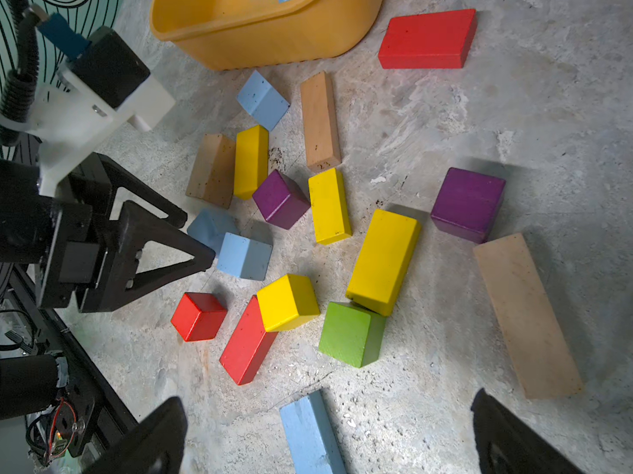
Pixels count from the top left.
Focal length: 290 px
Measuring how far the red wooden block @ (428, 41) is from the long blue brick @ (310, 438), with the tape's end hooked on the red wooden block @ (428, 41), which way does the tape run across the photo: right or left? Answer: Left.
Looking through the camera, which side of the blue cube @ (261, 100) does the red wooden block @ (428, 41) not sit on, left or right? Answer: Left.
